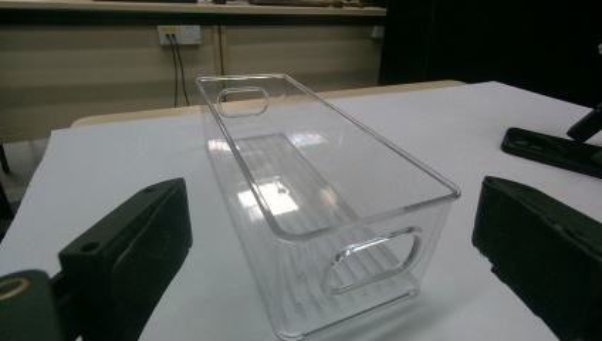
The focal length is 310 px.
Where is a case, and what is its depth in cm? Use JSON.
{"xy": [340, 203], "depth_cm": 26.6}
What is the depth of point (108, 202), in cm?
26.4
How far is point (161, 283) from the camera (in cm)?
7.3
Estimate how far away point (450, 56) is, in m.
1.417
